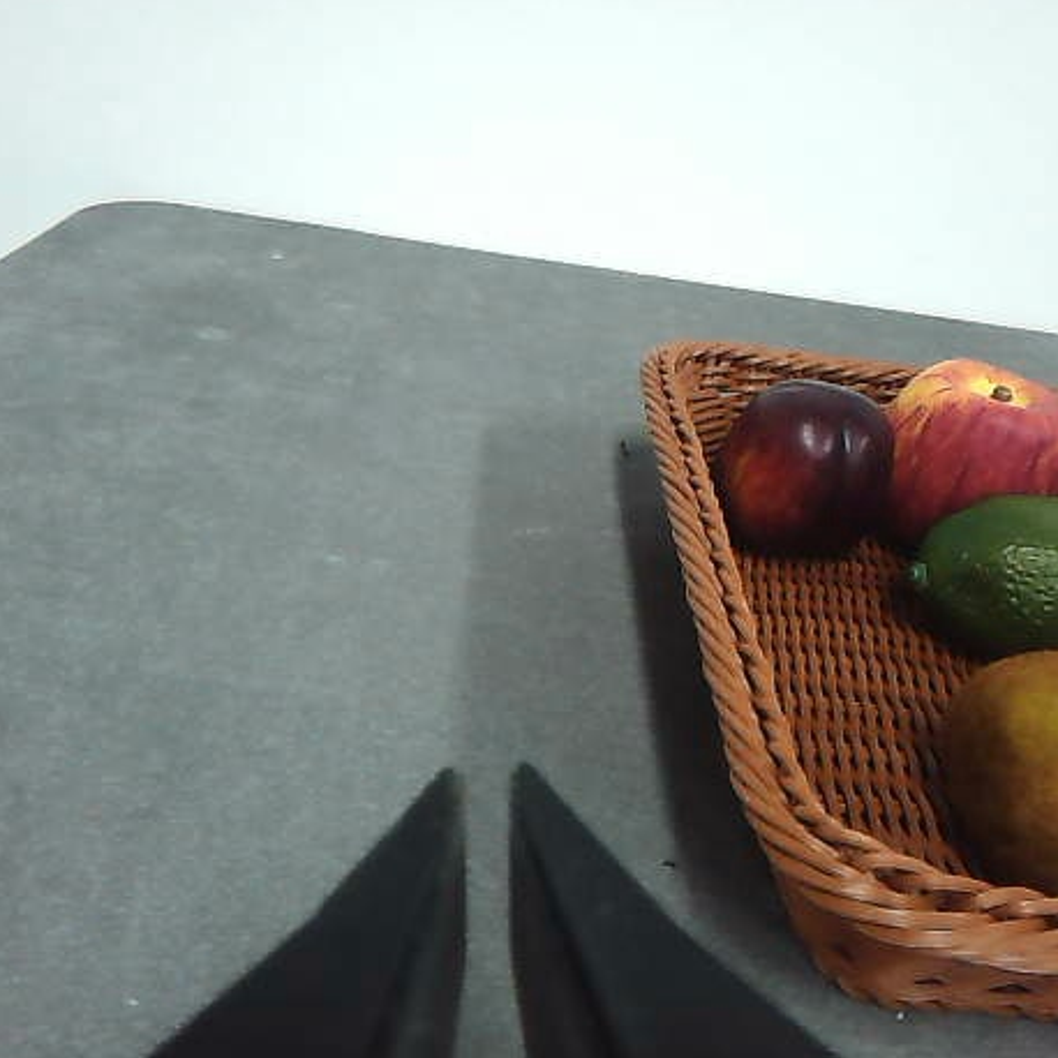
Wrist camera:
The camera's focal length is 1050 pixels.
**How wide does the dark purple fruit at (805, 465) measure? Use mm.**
About 59 millimetres, judging by the image.

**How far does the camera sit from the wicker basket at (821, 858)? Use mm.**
It's roughly 200 millimetres from the lens.

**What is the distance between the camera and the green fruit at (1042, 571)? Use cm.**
32.9 centimetres, roughly.

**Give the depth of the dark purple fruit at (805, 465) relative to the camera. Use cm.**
The dark purple fruit at (805, 465) sits about 36.3 centimetres away.

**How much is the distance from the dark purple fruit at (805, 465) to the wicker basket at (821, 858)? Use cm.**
The distance is about 19.1 centimetres.

